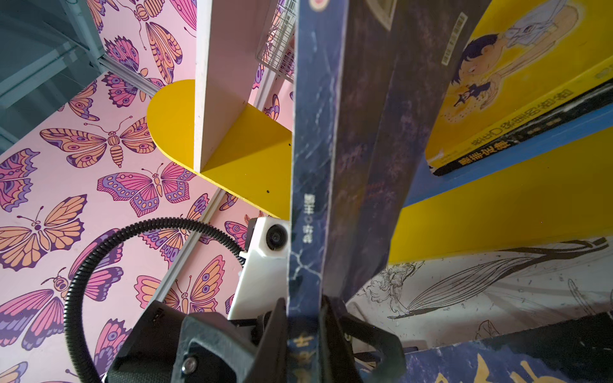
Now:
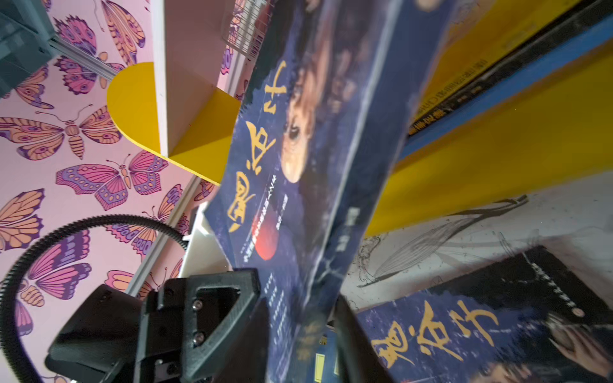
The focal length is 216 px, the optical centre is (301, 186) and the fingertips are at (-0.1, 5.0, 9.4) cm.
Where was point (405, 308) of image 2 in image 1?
[453, 360]
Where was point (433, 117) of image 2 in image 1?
[493, 149]
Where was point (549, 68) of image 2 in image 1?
out of view
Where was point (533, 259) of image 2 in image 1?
out of view
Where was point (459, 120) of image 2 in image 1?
[528, 152]
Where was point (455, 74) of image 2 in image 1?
[527, 104]
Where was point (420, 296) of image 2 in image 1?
[471, 347]
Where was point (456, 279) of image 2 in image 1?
[518, 333]
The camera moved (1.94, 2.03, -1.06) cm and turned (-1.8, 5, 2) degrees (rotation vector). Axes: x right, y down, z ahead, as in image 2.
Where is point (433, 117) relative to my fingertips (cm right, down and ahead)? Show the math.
Same point in image 1: (493, 149)
Lens distortion: small
With the camera's turn undone = (493, 149) rotated by (1.8, -5, -2) degrees = (461, 139)
Disparity in x = 461 − 433 = 28 px
Pixels from centre = 461 − 301 = 160 px
Depth = (focal length × move right − pixels from centre × move ahead) ÷ disparity = (216 × 1.94 − 160 × (-1.06)) ÷ 28 = (419.04 − (-169.6)) ÷ 28 = 588.64 ÷ 28 = 21.0 cm
Right of the camera ≈ 12.9 cm
Down from the camera ≈ -6.3 cm
From the fingertips = (right, down, depth) − fingertips = (12.9, -6.3, 21.0) − (-0.1, 5.0, 9.4) = (13.0, -11.3, 11.6) cm
Would closing now pinch that exact spot? no
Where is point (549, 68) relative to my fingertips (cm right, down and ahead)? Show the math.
Same point in image 1: out of view, so can't triangulate
Depth by eye ≈ 14.8 cm
Right of the camera ≈ 17.1 cm
Down from the camera ≈ -7.6 cm
From the fingertips = (right, down, depth) − fingertips = (17.1, -7.6, 14.8) − (-0.1, 5.0, 9.4) = (17.2, -12.6, 5.4) cm
Would closing now pinch that exact spot? no
